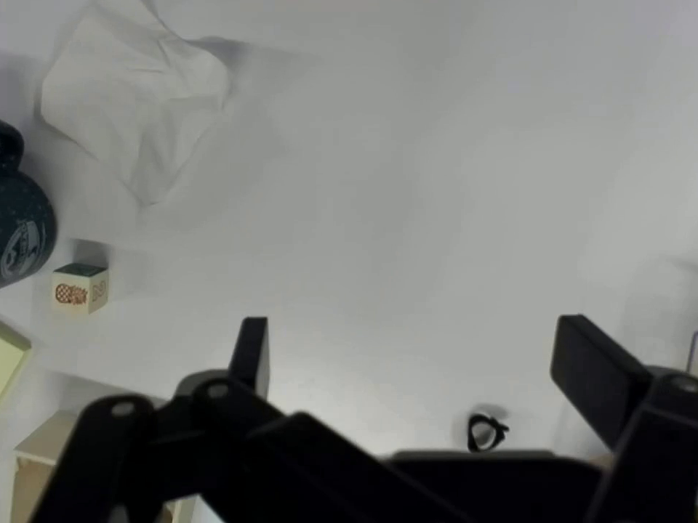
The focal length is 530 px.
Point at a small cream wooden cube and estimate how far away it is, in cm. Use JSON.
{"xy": [78, 280], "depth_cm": 41.0}
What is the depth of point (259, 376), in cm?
13.1
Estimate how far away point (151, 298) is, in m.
0.43
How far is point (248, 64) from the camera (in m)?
0.39
